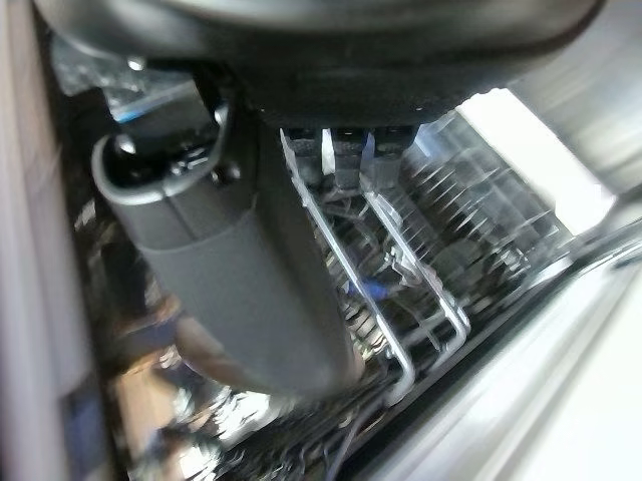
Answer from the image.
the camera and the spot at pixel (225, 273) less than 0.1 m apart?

yes

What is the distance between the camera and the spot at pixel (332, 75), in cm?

about 5.4 cm

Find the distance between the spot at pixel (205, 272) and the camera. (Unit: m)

about 0.066 m

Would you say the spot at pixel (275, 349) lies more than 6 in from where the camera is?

no

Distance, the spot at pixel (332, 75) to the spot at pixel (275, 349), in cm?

about 7.1 cm

